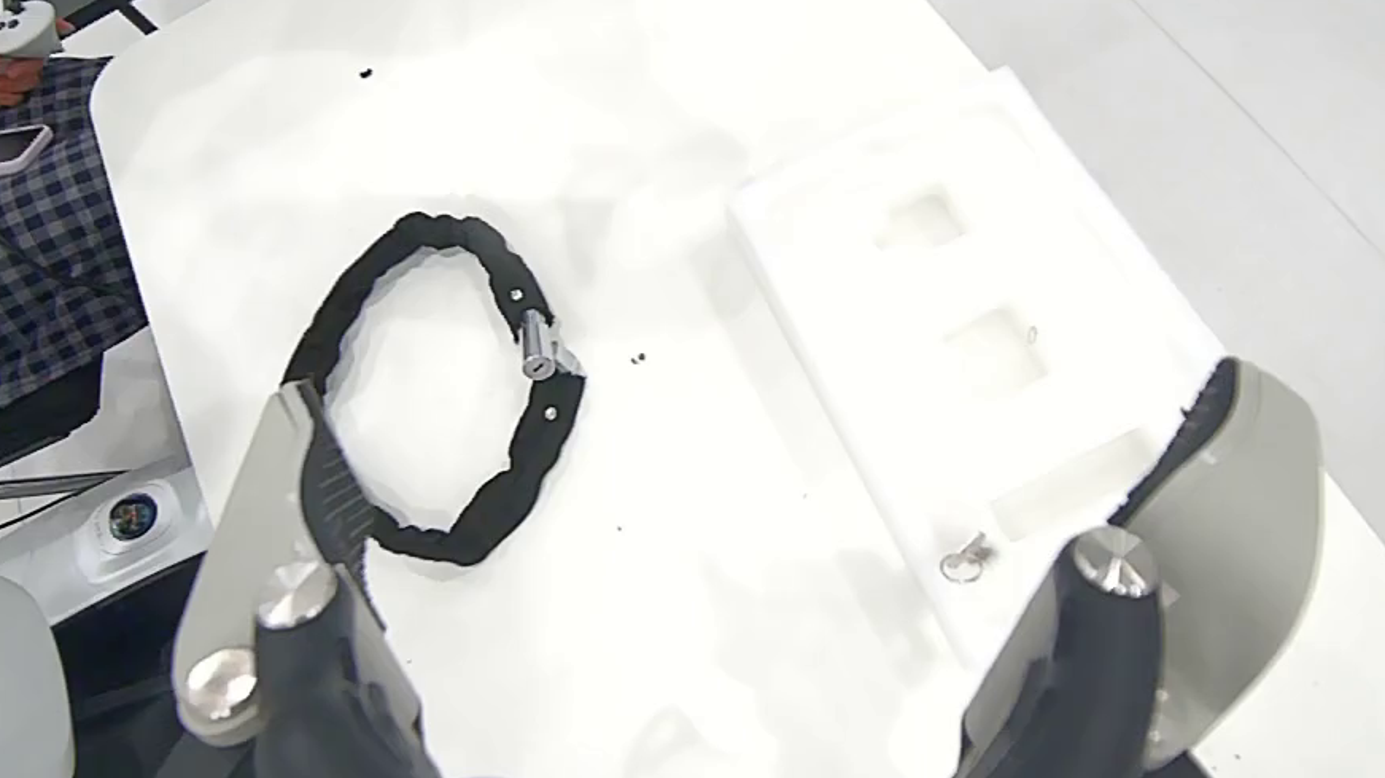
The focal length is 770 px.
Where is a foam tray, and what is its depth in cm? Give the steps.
Pixel: (821, 280)
Edge pixels: (843, 442), (1165, 272)
Span in the image = sqrt((1165 - 843)^2 + (442 - 272)^2) = 364 px
True span: about 21.3 cm
Distance = focal length * true span / span in the image = 770 * 21.3 / 364 = 45.1 cm
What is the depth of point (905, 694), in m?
0.41
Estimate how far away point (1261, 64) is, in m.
1.19
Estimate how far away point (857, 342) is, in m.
0.44
